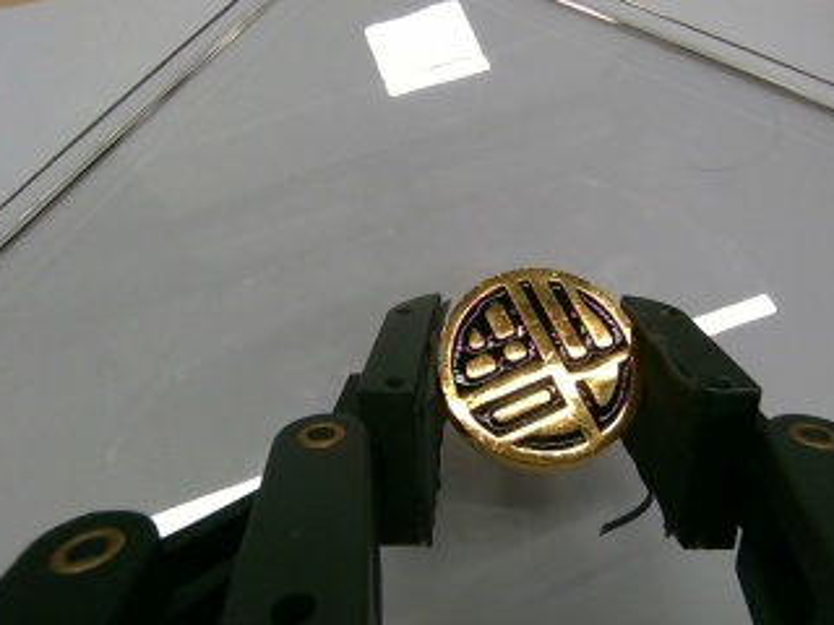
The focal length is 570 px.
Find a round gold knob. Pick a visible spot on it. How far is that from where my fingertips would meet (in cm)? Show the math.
Where the fingertips would meet: at (530, 350), depth: about 11.4 cm
Round gold knob: at (535, 365), depth: about 7.8 cm
Ahead = object depth - fingertip depth = 7.8 - 11.4 = -3.6 cm
Right of the fingertips: about -0.2 cm
Down from the fingertips: about 0.0 cm
Distance = sqrt(ahead^2 + right^2 + down^2) = sqrt((-3.6)^2 + (-0.2)^2 + 0.0^2) = 3.6 cm
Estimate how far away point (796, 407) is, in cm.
13.0
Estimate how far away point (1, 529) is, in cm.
11.1
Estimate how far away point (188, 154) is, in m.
0.15
